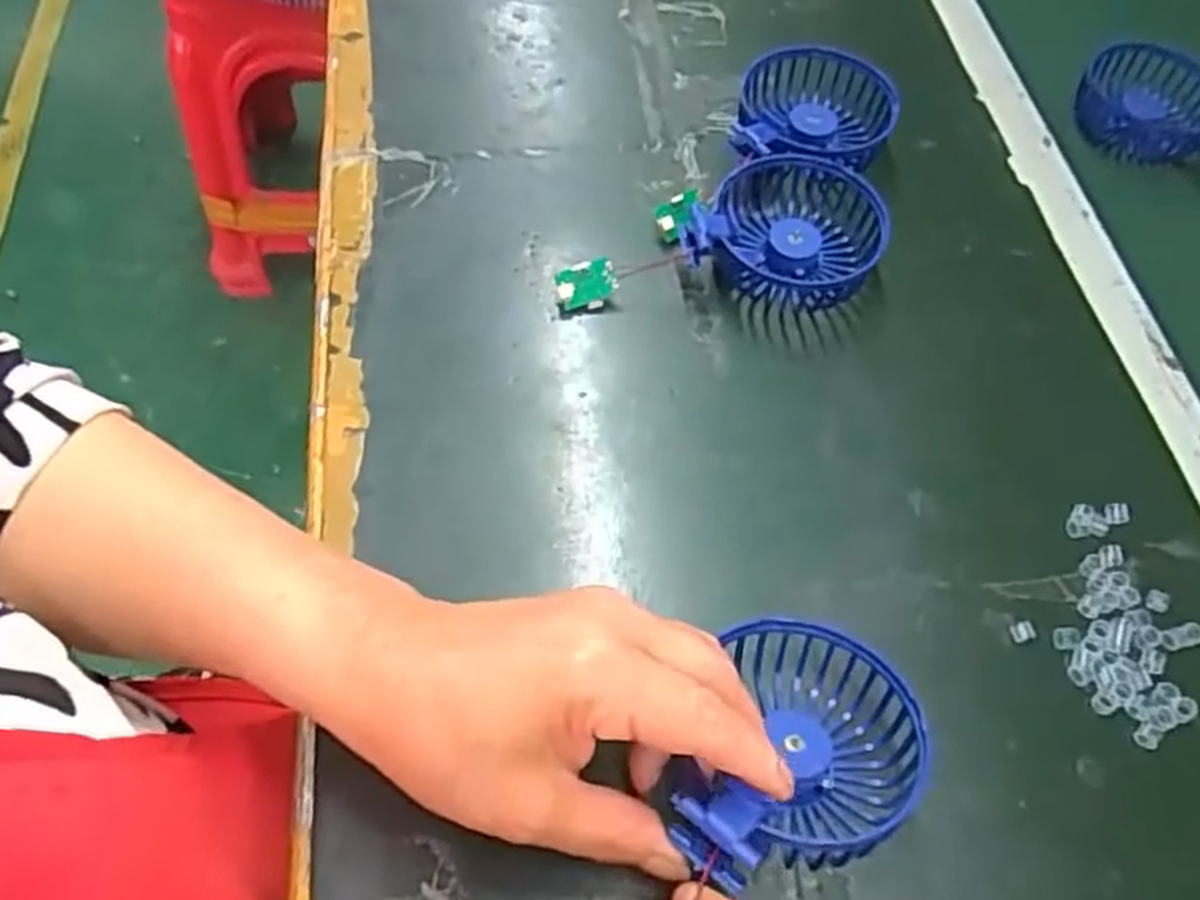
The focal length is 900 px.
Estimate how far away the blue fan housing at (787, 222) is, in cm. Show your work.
Edge pixels: (683, 233), (891, 233)
True size ≈ 11.0 cm
Apparent size = 891 - 683 = 208 px
Distance from the camera = focal length × true size / apparent size = 900 × 11.0 / 208 = 47.6 cm
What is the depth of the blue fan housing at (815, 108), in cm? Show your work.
Edge pixels: (737, 108), (900, 108)
True size ≈ 9.4 cm
Apparent size = 900 - 737 = 163 px
Distance from the camera = focal length × true size / apparent size = 900 × 9.4 / 163 = 51.9 cm
